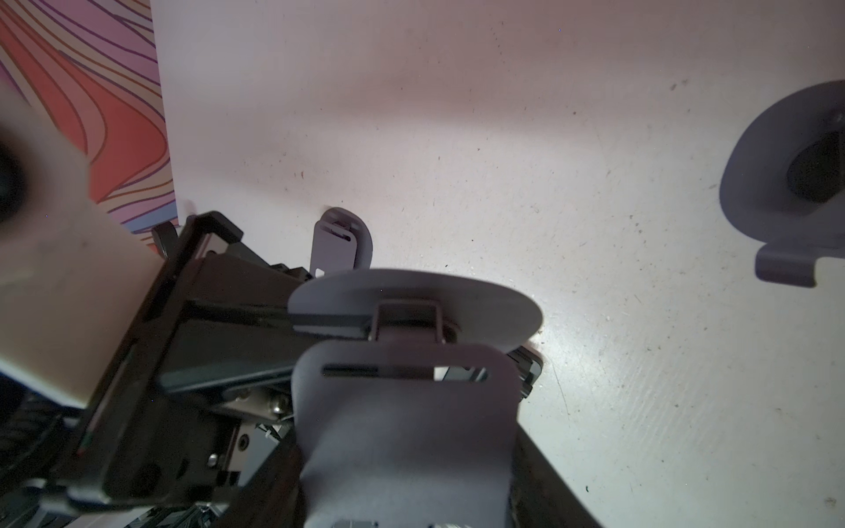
[request] how far do I still have to push forward to be even with the round plate at (506, 309)
No need to be exact.
[reply] approximately 2cm
[request] Would you say the round plate at (506, 309) is left or right of the gripper?
[reply] right
[request] My hand camera: how far up or down to the round plate at (506, 309) from my aim? No need to be exact.
[reply] up by 3cm
